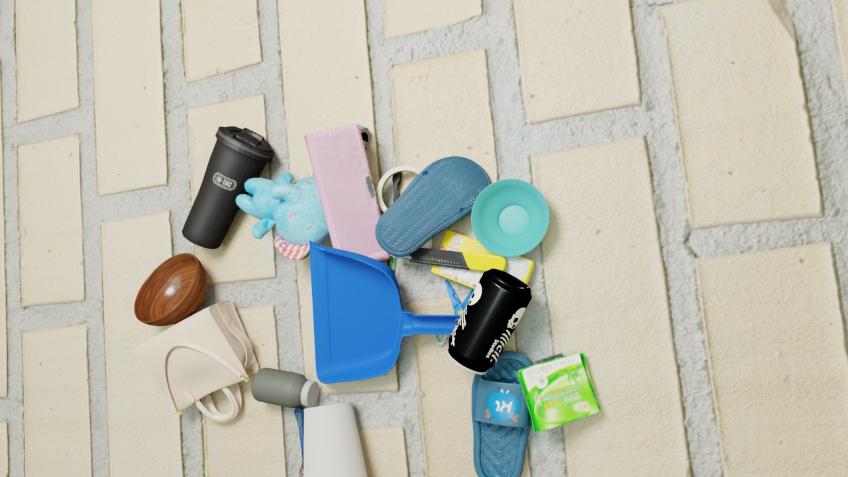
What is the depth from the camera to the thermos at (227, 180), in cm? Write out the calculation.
Edge pixels: (251, 130), (194, 244)
Actual size across the view ≈ 23.1 cm
Size in the image = sqrt((251 - 194)^2 + (244 - 130)^2) = 127 px
Focal length ≈ 610 px
Depth = focal length * actual size / size in the image = 610 * 23.1 / 127 = 111.0 cm
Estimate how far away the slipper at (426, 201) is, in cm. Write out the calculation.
Edge pixels: (378, 243), (480, 166)
Actual size across the view ≈ 20.6 cm
Size in the image = sqrt((480 - 378)^2 + (243 - 166)^2) = 128 px
Depth = focal length * actual size / size in the image = 610 * 20.6 / 128 = 98.2 cm
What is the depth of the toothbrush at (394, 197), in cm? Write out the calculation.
Edge pixels: (397, 172), (393, 270)
Actual size across the view ≈ 16.9 cm
Size in the image = sqrt((397 - 393)^2 + (270 - 172)^2) = 98 px
Depth = focal length * actual size / size in the image = 610 * 16.9 / 98 = 105.2 cm
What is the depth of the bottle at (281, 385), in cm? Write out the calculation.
Edge pixels: (251, 382), (319, 394)
Actual size across the view ≈ 12.0 cm
Size in the image = sqrt((319 - 251)^2 + (394 - 382)^2) = 69 px
Depth = focal length * actual size / size in the image = 610 * 12.0 / 69 = 106.1 cm
